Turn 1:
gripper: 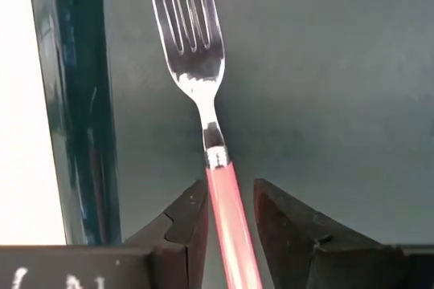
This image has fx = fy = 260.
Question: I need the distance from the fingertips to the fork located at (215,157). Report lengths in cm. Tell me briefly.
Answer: The gap is 2.5 cm.

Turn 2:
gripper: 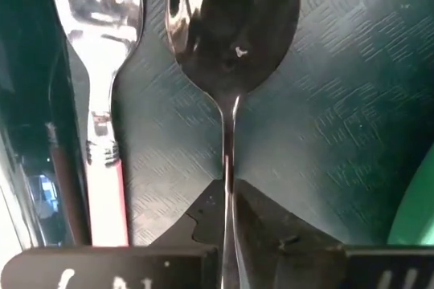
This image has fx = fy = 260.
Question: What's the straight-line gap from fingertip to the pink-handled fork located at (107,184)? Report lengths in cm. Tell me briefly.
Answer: 5.2 cm away.

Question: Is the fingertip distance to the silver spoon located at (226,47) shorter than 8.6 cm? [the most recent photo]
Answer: Yes.

